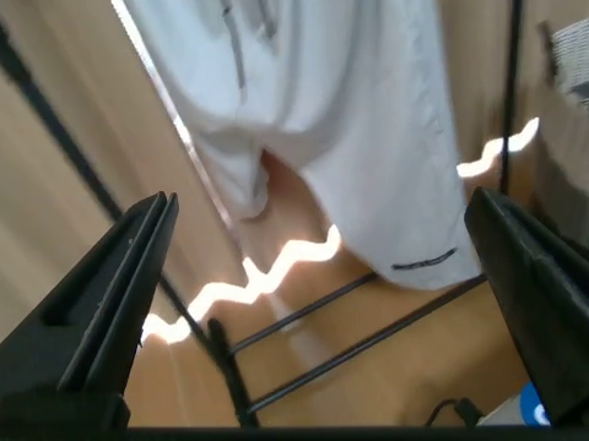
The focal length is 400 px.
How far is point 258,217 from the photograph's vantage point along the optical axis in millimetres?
1004

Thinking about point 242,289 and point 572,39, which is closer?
point 572,39

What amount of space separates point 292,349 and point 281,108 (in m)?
0.645

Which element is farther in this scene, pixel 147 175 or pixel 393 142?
pixel 147 175

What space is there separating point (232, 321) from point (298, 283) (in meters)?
0.198

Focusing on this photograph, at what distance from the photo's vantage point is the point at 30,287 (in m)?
0.842

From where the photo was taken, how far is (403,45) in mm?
354

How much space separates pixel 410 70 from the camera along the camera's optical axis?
1.202ft

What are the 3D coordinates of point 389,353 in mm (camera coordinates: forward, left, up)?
(884, -210, -294)

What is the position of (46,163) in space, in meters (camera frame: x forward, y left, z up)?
(0.708, 0.445, 0.103)

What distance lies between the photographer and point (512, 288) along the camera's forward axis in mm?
110

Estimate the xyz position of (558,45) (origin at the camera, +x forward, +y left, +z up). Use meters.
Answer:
(0.716, -0.476, 0.315)

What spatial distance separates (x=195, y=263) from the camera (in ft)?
3.208

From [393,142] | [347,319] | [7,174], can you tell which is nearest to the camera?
[393,142]

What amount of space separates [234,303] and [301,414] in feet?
1.135

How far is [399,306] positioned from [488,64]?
0.621 meters

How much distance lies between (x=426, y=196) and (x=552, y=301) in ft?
1.294

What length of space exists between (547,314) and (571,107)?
0.721 meters

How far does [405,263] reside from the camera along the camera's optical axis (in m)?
0.567

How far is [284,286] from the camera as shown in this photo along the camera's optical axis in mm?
1073

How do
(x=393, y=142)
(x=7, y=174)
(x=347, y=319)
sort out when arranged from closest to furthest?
(x=393, y=142) → (x=7, y=174) → (x=347, y=319)

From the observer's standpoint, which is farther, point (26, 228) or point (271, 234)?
point (271, 234)

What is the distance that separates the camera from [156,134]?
771 millimetres
